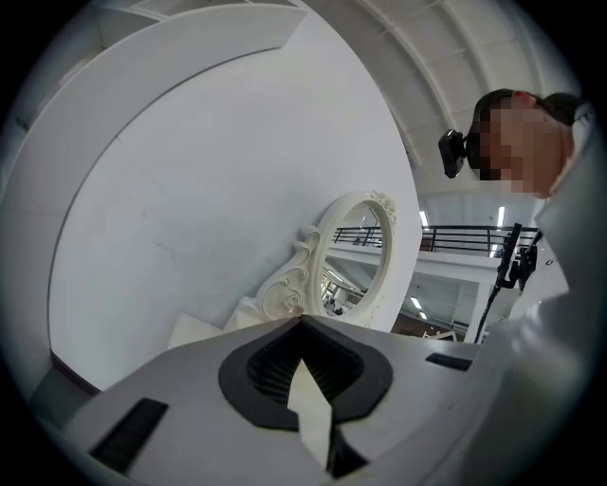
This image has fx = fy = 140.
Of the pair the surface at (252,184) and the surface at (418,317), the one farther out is the surface at (418,317).
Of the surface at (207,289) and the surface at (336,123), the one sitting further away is the surface at (336,123).
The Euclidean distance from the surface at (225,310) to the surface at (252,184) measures 0.392 m.
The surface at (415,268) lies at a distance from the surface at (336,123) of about 3.354 m.
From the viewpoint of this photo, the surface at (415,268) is 2.689 m away.
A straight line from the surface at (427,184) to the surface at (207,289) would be 5.805 m long.
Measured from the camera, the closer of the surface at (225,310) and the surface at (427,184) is the surface at (225,310).
